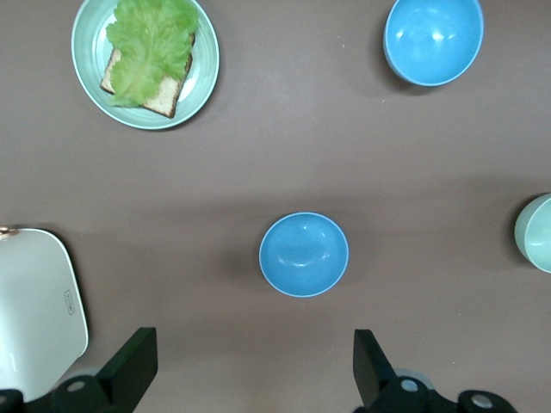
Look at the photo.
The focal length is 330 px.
I need to know whether the blue bowl at (x=305, y=247) is less than 60 cm from the hand's fingertips. Format: JSON
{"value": true}
